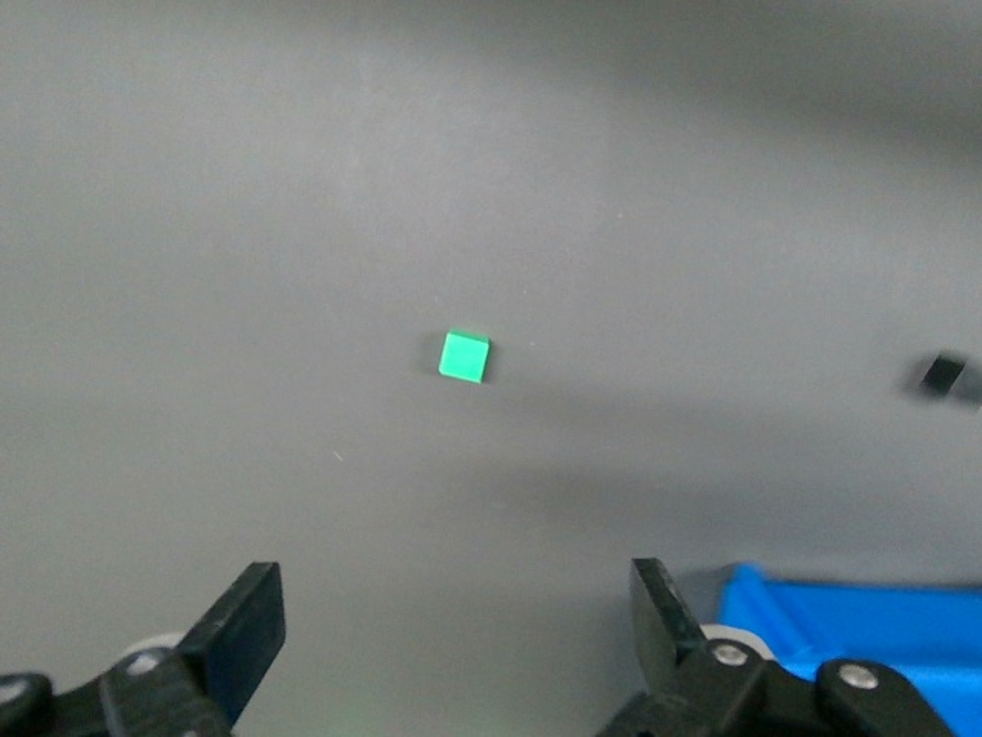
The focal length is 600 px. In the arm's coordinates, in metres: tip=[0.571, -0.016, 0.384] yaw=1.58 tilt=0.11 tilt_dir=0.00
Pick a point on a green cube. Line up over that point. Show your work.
Green cube: at (464, 358)
Where the gripper would land: (484, 364)
Gap right in the image ≈ -0.018 m
Gap up in the image ≈ 0.006 m
Image right, in the arm's axes = (cos(yaw), sin(yaw)) = (cos(1.58), sin(1.58)) = (-0.009, 1.000)
Image up, in the arm's axes = (-sin(yaw), cos(yaw)) = (-1.000, -0.009)
Move = gap right * image right + gap up * image up = -0.018 * (-0.009, 1.000) + 0.006 * (-1.000, -0.009) = (-0.006, -0.018) m
Target = tip + move = (0.571, -0.016) + (-0.006, -0.018) = (0.565, -0.034) m
Distance to move = sqrt((-0.006)^2 + (-0.018)^2) = 0.019 m
Lined up to begin with (within 0.02 m)? 0.019 < 0.02, so yes
